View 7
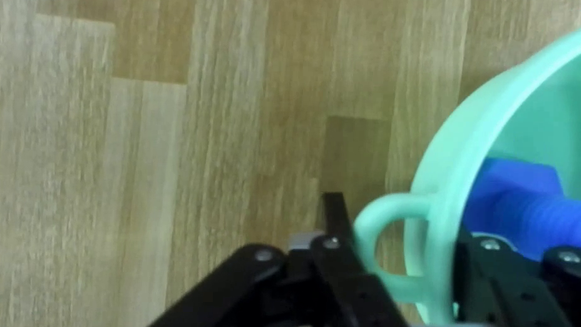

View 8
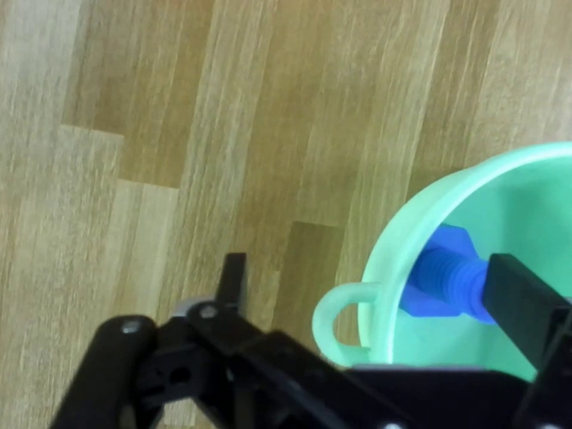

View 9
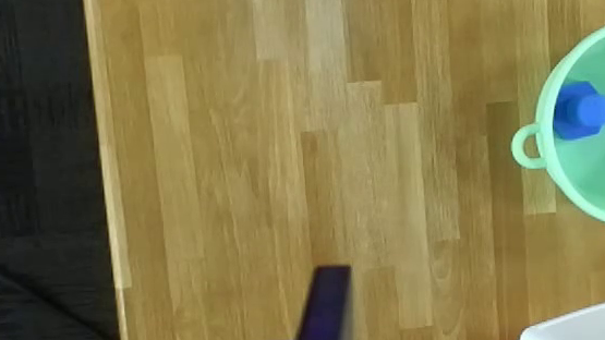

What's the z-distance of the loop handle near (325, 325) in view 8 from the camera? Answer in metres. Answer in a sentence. The estimated depth of the loop handle near (325, 325) in view 8 from the camera is 0.182 metres.
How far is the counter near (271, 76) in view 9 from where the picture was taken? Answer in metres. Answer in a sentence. In camera coordinates, the counter near (271, 76) in view 9 has a depth of 0.620 metres.
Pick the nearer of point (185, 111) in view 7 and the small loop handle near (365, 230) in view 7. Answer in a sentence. Of point (185, 111) in view 7 and the small loop handle near (365, 230) in view 7, nearest the camera position is the small loop handle near (365, 230) in view 7.
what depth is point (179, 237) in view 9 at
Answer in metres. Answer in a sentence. The image puts point (179, 237) in view 9 at a depth of 0.629 metres.
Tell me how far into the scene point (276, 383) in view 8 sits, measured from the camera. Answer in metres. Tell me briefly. Point (276, 383) in view 8 sits 0.083 metres from the camera.
